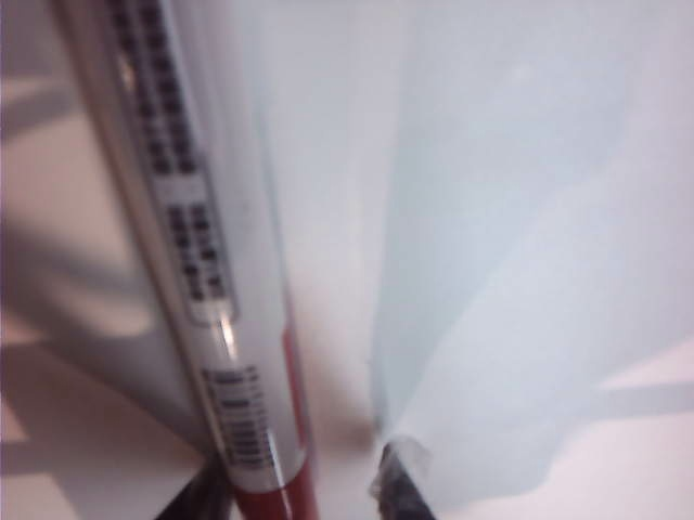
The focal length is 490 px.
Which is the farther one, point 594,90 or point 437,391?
point 437,391

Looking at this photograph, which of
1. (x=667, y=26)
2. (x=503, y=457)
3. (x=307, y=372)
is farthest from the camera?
(x=503, y=457)

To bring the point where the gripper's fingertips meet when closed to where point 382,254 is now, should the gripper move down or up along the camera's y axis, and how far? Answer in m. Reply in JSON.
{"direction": "up", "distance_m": 0.038}

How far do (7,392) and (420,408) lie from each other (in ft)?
0.250

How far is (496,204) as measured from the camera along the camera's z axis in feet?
0.252

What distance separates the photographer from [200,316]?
7.1 centimetres

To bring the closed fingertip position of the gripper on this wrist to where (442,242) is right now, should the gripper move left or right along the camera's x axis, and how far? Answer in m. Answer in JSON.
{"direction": "right", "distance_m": 0.023}

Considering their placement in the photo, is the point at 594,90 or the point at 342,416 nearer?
the point at 594,90

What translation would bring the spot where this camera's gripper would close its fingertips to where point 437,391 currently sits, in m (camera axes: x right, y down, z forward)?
(0.026, -0.010, 0.006)

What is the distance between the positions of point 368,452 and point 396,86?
8.0 cm

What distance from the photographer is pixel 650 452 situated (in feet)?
0.417

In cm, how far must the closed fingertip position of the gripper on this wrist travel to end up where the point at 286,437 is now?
0.9

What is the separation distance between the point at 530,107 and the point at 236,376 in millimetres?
59

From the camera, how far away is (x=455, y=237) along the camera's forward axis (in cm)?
8.0

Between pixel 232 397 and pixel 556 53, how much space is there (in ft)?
0.225

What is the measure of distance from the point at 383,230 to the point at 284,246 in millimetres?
16

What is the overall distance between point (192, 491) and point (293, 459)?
0.019 m

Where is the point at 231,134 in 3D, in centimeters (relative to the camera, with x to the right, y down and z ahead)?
(-1.5, -1.6, 6.2)

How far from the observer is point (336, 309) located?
8.5cm

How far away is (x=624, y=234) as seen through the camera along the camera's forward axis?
3.31 inches

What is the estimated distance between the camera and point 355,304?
0.085 metres

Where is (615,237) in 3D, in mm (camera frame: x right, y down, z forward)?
(44, -4, 84)

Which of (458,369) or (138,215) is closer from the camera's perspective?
(138,215)

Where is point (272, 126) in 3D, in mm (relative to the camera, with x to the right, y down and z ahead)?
(-11, -17, 65)

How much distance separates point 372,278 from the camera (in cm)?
8.2

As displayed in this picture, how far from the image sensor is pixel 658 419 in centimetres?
11.9

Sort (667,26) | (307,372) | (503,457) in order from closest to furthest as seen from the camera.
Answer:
1. (667,26)
2. (307,372)
3. (503,457)
